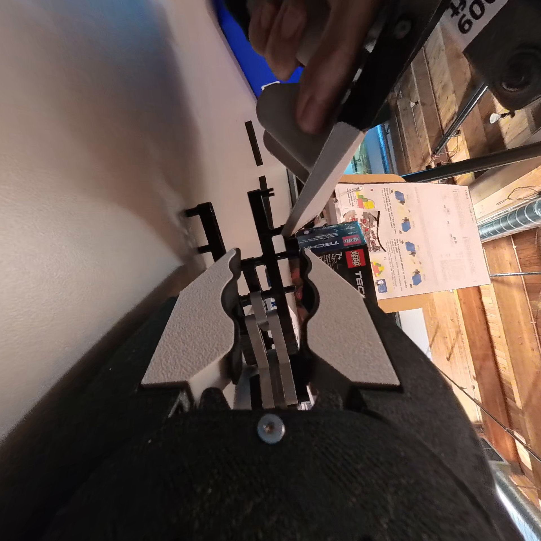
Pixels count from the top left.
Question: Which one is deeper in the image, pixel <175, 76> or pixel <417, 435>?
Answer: Pixel <175, 76> is further.

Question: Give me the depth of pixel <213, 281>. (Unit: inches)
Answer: Pixel <213, 281> sits about 4.0 inches away.

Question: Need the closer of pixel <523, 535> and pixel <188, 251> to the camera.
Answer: That's pixel <188, 251>.

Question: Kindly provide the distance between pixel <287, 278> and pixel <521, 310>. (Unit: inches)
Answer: About 193.9 inches apart.

